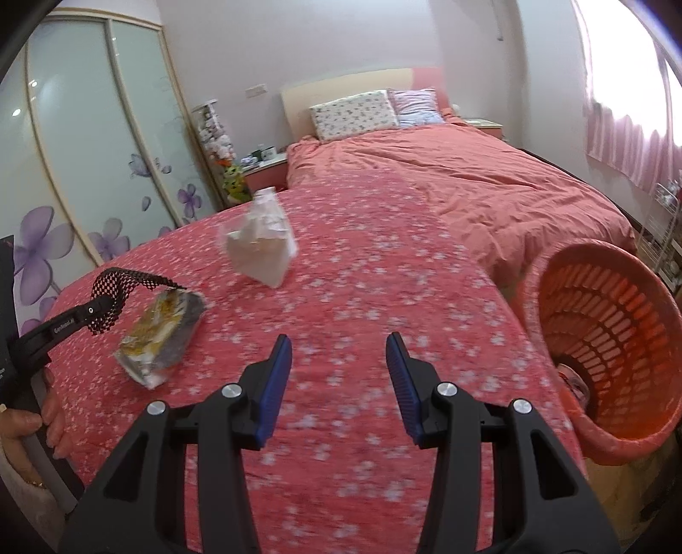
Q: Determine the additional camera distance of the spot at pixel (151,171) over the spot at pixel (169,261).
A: Approximately 92 centimeters.
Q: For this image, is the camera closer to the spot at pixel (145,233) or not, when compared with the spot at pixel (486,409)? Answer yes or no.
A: No.
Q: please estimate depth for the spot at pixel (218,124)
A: Approximately 180 centimeters.
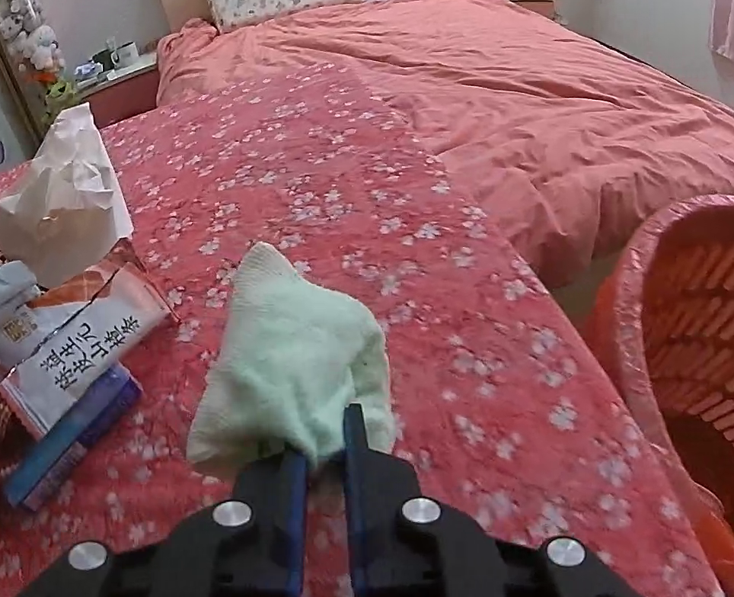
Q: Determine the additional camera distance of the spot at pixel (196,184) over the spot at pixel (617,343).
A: Approximately 10 centimeters.
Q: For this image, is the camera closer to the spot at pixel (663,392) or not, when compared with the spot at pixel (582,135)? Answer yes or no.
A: Yes.
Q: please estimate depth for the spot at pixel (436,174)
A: Approximately 26 centimeters.
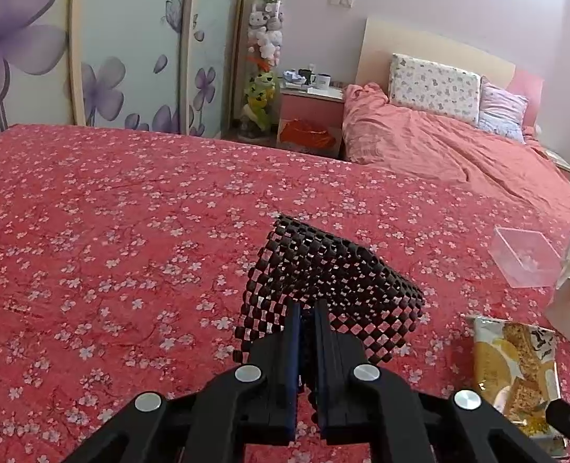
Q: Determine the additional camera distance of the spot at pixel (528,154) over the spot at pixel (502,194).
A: Approximately 51 centimeters.
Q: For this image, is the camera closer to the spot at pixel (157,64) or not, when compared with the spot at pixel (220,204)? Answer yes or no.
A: No.
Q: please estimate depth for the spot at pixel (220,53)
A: Approximately 185 centimeters.
